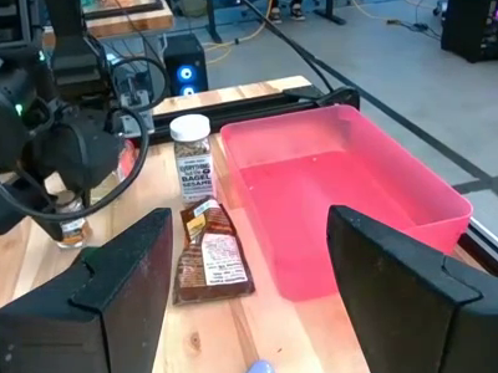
[request] how much to nudge the hand left or right for the white-lidded jar at x=191, y=157
I need it in inches.
[reply] 1.9 inches to the left or so.
[request] Compute the x-y correction (end-effector frame, no approach) needed to point the gripper at the brown packet at x=212, y=255. I need it in inches.
[reply] 0.8 inches to the left and 7.3 inches down in the gripper's frame.
